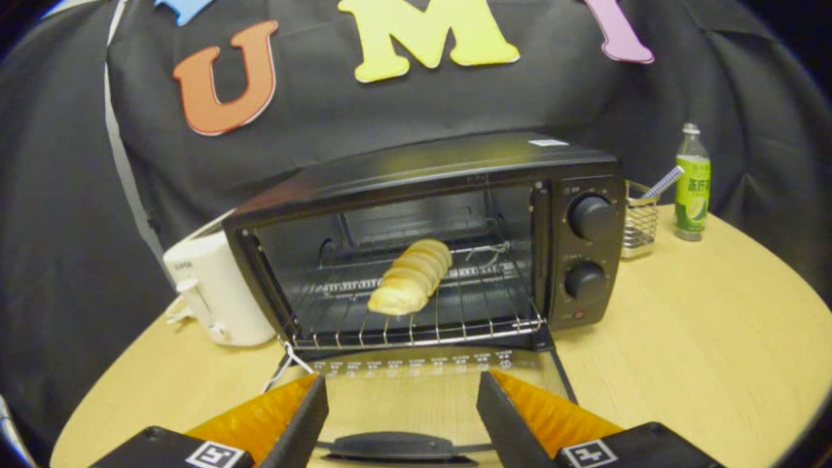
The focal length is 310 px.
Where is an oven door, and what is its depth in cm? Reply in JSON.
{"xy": [416, 408], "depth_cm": 23.2}
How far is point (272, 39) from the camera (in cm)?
48.5
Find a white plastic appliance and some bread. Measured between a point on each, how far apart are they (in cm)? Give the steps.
White plastic appliance: at (215, 285), depth ≈ 28.5 cm
Bread: at (412, 276), depth ≈ 26.9 cm
Gap across the image ≈ 20.6 cm
Depth gap = 28.5 - 26.9 = 1.6 cm
Total distance = √(gap across the image² + depth gap²) = √(20.6² + 1.6²) = 20.7 cm
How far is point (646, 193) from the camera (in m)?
0.324
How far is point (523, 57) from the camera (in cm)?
48.9
